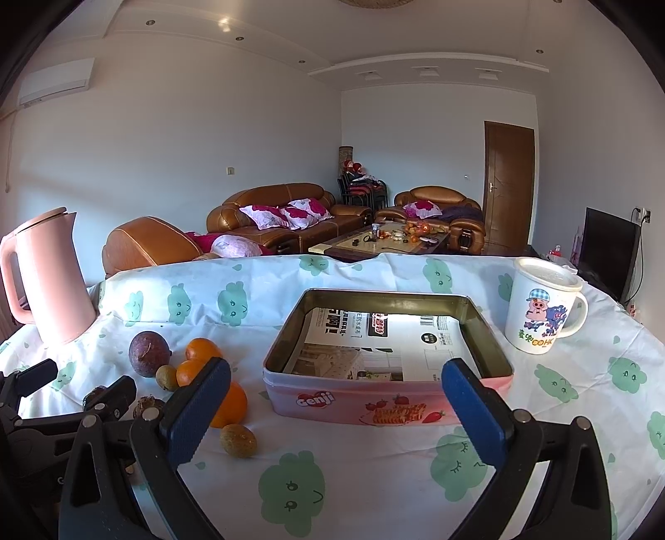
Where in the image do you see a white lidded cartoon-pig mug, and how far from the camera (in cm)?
(540, 312), 21.4 cm

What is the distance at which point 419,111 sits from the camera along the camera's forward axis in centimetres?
344.0

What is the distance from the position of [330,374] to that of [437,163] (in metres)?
4.396

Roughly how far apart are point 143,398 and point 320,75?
465.0 centimetres

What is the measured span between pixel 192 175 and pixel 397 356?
8.947ft

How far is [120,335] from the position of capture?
0.275 metres

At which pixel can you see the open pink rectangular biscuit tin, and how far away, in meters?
[286, 395], 0.178 meters

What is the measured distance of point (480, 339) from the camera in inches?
9.20

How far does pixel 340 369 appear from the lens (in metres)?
0.242

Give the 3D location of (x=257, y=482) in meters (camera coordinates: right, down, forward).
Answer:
(-0.053, 0.134, 0.129)

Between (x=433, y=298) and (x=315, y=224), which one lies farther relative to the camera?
(x=315, y=224)

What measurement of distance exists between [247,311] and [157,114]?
8.554 feet

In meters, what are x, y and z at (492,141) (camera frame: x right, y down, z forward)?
(2.570, -2.373, 3.088)

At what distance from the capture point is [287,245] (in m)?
2.259

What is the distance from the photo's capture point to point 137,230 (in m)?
1.017

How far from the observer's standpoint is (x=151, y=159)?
67.23 inches

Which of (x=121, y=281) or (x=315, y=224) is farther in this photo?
(x=315, y=224)

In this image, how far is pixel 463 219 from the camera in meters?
3.013

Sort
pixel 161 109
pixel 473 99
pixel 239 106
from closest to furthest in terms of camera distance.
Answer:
pixel 161 109
pixel 239 106
pixel 473 99
